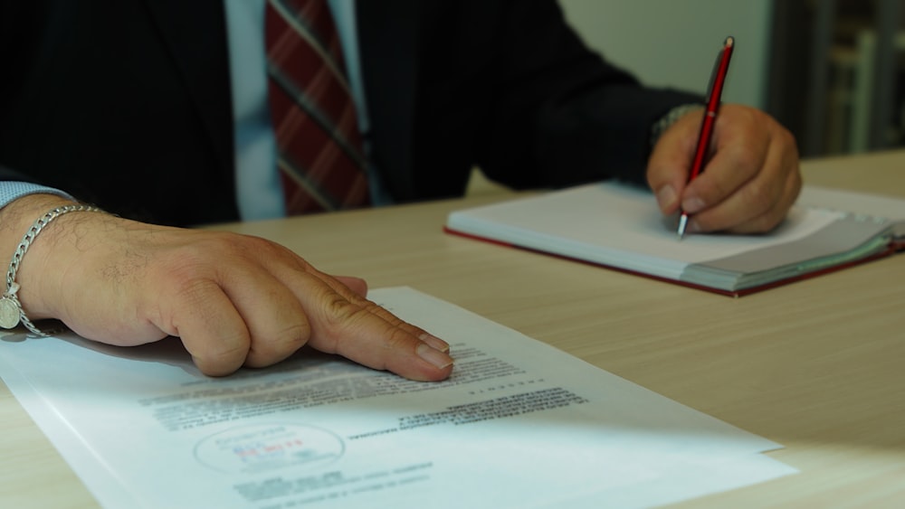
Which one is physically bigger: the red ballpoint pen near [709, 117], or the pen clip? Reply in plain English. Answer: Size-wise, of the red ballpoint pen near [709, 117] and the pen clip, the bigger one is the red ballpoint pen.
how far is the pen clip near [719, 63] from the red ballpoint pen near [709, 117] in real life
(in cm) A rough figure will do. Reply in plain English. Answer: A straight line from the red ballpoint pen near [709, 117] to the pen clip near [719, 63] would be 3 cm long.
What distance is the red ballpoint pen near [709, 117] from the camera at, in cm? A rough figure will do. Reply in plain English. Answer: The distance from the camera to the red ballpoint pen near [709, 117] comes out to 100 cm.
